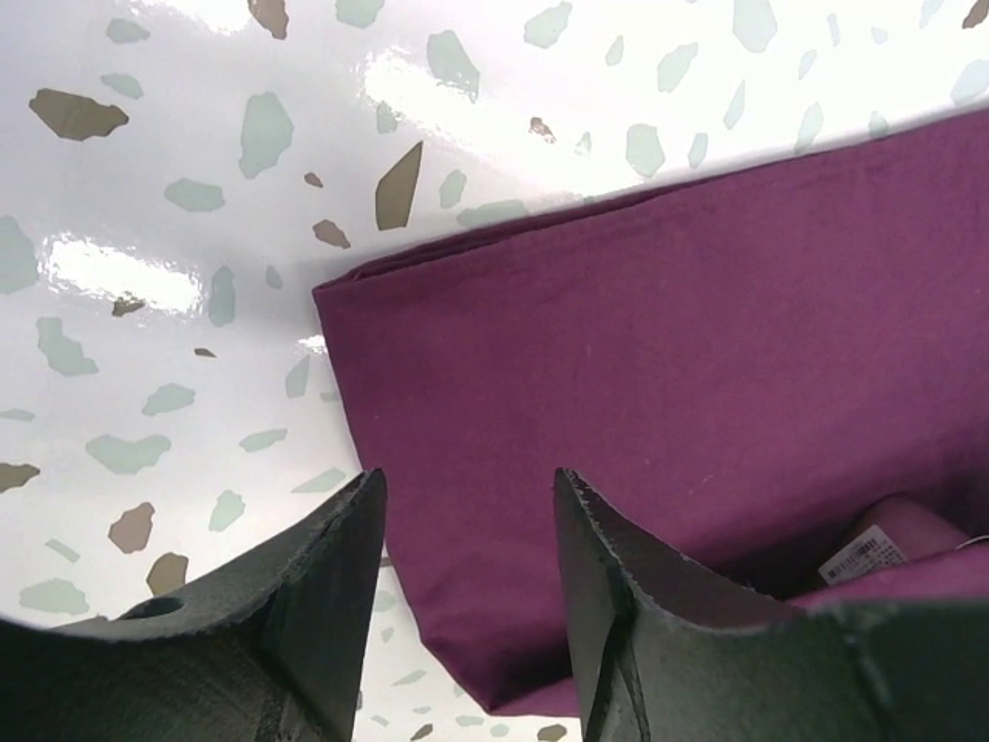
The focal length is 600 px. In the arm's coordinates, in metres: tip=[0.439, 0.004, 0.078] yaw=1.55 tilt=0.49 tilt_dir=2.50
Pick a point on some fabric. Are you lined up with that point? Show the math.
Fabric: at (750, 351)
Spot straight below the gripper: (426, 377)
Error right in the image ≈ 0.129 m
Error up in the image ≈ -0.006 m, ignoring height (the point only appears above the landing spot because of the viewpoint)
Image right, in the arm's axes = (cos(yaw), sin(yaw)) = (cos(1.55), sin(1.55)) = (0.021, 1.000)
Image up, in the arm's axes = (-sin(yaw), cos(yaw)) = (-1.000, 0.021)
Move = error right × image right + error up × image up = 0.129 × (0.021, 1.000) + (-0.006) × (-1.000, 0.021) = (0.009, 0.129) m
New position = tip + move = (0.439, 0.004) + (0.009, 0.129) = (0.448, 0.133) m
Length of the move = √(0.009² + 0.129²) = 0.129 m
Lined up (within 0.02 m)? 0.129 ≥ 0.02, so no
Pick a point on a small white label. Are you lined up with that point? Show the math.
Small white label: at (870, 552)
Spot straight below the gripper: (426, 377)
Error right in the image ≈ 0.222 m
Error up in the image ≈ -0.125 m
Image right, in the arm's axes = (cos(yaw), sin(yaw)) = (cos(1.55), sin(1.55)) = (0.021, 1.000)
Image up, in the arm's axes = (-sin(yaw), cos(yaw)) = (-1.000, 0.021)
Move = error right × image right + error up × image up = 0.222 × (0.021, 1.000) + (-0.125) × (-1.000, 0.021) = (0.130, 0.219) m
New position = tip + move = (0.439, 0.004) + (0.130, 0.219) = (0.569, 0.223) m
Length of the move = √(0.130² + 0.219²) = 0.255 m
Lined up (within 0.02 m)? 0.255 ≥ 0.02, so no
